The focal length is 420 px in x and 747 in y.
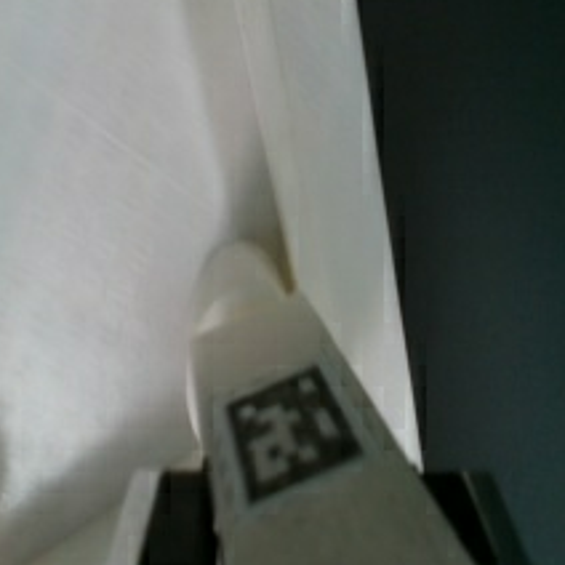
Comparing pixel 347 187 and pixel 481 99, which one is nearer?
pixel 347 187

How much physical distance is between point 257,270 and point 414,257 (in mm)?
60

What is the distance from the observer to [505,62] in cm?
14.3

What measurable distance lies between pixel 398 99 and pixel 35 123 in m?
0.112

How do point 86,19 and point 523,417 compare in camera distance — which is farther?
point 523,417

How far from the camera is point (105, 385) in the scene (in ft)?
0.463

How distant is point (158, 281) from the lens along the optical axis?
0.137 meters

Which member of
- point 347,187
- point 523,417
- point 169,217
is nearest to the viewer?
point 347,187

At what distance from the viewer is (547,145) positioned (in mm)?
152

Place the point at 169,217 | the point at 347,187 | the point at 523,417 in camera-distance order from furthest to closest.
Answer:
the point at 523,417 > the point at 169,217 > the point at 347,187

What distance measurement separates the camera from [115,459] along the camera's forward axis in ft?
0.482

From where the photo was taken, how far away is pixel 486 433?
0.562ft

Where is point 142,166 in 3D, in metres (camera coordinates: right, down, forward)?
(-0.043, -0.020, 0.130)

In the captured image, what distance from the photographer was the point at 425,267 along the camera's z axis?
0.153 m

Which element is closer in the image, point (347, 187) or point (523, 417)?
point (347, 187)

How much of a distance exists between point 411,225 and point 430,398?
4.1 centimetres

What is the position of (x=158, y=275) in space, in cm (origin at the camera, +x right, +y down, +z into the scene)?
(-4.0, -0.1, 13.7)

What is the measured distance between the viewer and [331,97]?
0.107 metres

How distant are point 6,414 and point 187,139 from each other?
0.079m

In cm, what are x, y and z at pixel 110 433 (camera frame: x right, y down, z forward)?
(-5.9, 2.9, 14.5)

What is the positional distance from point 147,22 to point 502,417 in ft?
0.509

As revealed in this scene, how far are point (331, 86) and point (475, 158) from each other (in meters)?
0.069

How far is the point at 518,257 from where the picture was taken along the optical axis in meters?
0.158
